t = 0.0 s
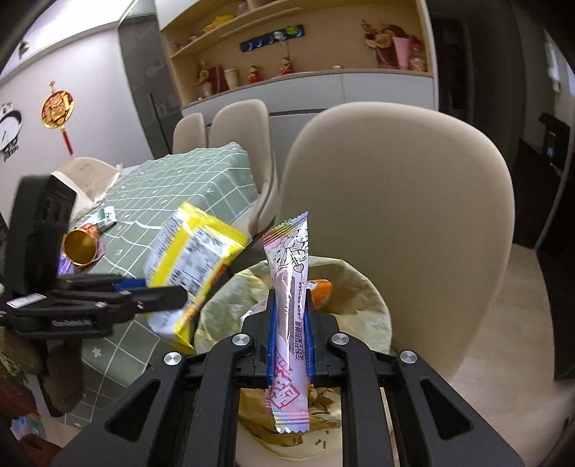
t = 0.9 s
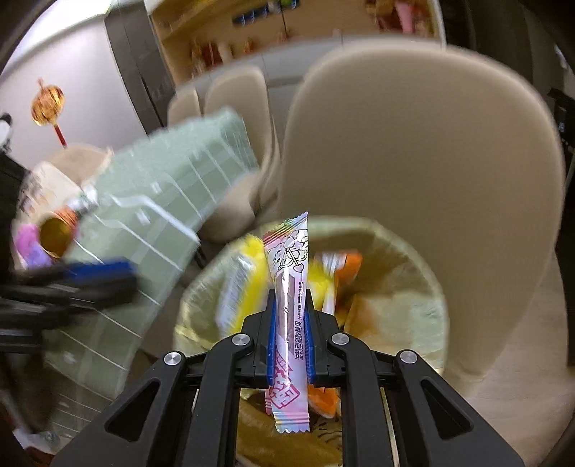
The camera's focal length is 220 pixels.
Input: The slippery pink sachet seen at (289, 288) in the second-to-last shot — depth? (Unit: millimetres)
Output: 103
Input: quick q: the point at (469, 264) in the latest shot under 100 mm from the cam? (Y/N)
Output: N
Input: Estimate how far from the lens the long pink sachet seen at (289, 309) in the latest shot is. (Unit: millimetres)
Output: 97
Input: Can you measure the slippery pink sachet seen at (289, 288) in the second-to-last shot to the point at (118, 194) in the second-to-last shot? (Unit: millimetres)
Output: 740
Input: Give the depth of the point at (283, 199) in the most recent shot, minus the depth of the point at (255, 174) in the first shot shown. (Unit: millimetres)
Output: -595
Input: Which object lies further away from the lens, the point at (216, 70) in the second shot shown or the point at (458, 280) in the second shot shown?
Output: point at (216, 70) in the second shot shown
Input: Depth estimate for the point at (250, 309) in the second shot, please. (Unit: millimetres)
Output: 139
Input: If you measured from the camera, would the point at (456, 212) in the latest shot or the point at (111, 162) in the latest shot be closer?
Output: point at (456, 212) in the latest shot
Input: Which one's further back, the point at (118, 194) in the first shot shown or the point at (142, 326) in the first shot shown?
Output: point at (118, 194) in the first shot shown
